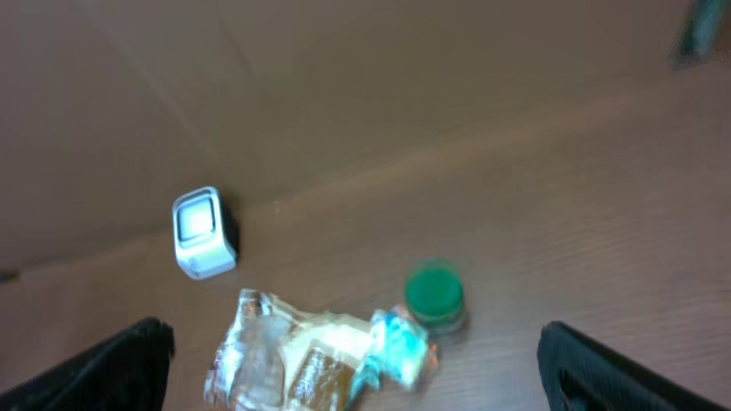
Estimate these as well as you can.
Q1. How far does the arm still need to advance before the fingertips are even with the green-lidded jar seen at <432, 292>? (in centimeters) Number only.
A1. 26.8

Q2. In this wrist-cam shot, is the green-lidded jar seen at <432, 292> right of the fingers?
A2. yes

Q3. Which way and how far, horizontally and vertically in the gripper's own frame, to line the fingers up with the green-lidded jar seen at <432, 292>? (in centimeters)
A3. right 7.7; down 19.4

